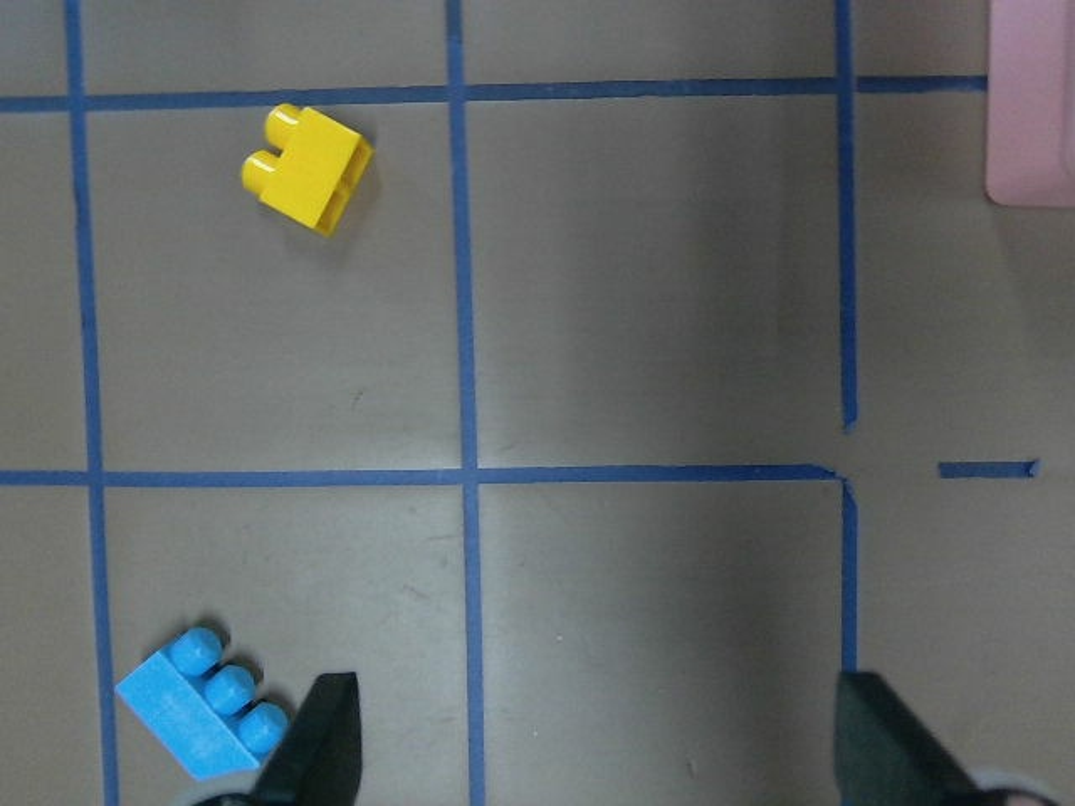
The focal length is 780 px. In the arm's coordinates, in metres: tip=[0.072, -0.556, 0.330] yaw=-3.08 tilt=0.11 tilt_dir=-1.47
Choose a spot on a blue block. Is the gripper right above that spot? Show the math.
Blue block: pixel (192, 704)
Spot straight below the gripper: (568, 494)
Error right in the picture ≈ -0.233 m
Error up in the picture ≈ -0.120 m
Picture right, in the arm's axes = (cos(yaw), sin(yaw)) = (cos(-3.08), sin(-3.08)) = (-0.998, -0.062)
Picture up, in the arm's axes = (-sin(yaw), cos(yaw)) = (0.062, -0.998)
Move = error right * picture right + error up * picture up = -0.233 * (-0.998, -0.062) + (-0.120) * (0.062, -0.998) = (0.225, 0.134) m
Goal = tip + move = (0.072, -0.556) + (0.225, 0.134) = (0.297, -0.422) m
Distance to move = sqrt(0.225^2 + 0.134^2) = 0.262 m
Lined up (within 0.02 m)? 0.262 >= 0.02, so no
